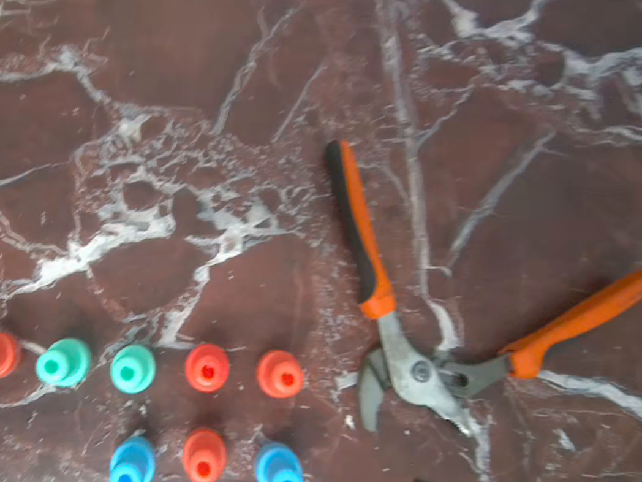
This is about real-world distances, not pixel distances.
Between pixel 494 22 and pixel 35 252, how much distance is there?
1.184 feet

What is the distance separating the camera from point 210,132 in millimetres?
280

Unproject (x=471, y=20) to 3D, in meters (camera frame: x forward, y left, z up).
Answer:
(0.353, -0.101, 0.148)

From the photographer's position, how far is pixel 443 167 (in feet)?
1.060

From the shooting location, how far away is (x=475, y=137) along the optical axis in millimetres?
335

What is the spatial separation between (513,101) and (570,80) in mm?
46

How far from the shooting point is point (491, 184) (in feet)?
1.085

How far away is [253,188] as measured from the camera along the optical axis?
0.923ft

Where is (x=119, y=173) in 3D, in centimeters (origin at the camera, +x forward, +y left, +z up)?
(25.6, 13.5, 4.4)

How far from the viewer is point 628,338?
33.6cm

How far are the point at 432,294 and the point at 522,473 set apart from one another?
116mm

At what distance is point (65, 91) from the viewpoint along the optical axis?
0.256 m

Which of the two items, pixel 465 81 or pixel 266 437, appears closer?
pixel 266 437

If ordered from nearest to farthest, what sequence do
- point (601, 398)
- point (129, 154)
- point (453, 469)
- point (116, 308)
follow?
1. point (116, 308)
2. point (129, 154)
3. point (453, 469)
4. point (601, 398)

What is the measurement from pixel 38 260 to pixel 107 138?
9.0cm

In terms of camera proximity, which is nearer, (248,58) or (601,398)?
(248,58)

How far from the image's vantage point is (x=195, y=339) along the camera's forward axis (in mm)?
251

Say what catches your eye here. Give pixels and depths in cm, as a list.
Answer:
- table (200,97): 28.3 cm
